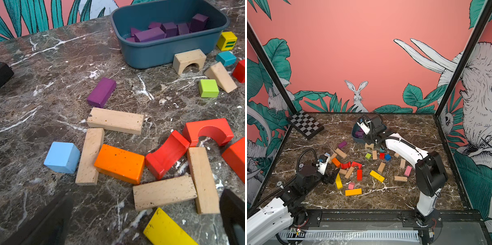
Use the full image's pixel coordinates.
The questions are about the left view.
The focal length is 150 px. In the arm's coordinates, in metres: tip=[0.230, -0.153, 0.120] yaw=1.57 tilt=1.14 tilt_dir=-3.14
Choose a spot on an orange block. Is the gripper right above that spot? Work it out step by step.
Orange block: at (120, 164)
Going straight down, the gripper lands at: (145, 217)
Offset right in the picture ≈ -0.031 m
Offset up in the picture ≈ 0.049 m
Picture right, in the arm's axes = (cos(yaw), sin(yaw)) = (cos(1.57), sin(1.57)) = (0.001, 1.000)
Picture up, in the arm's axes = (-sin(yaw), cos(yaw)) = (-1.000, 0.001)
Move = offset right * picture right + offset up * picture up = -0.031 * (0.001, 1.000) + 0.049 * (-1.000, 0.001) = (-0.049, -0.031) m
Target = tip + move = (0.230, -0.153) + (-0.049, -0.031) = (0.181, -0.184) m
Distance to move = sqrt((-0.049)^2 + (-0.031)^2) = 0.058 m
Lined up (within 0.02 m)? 0.058 >= 0.02, so no
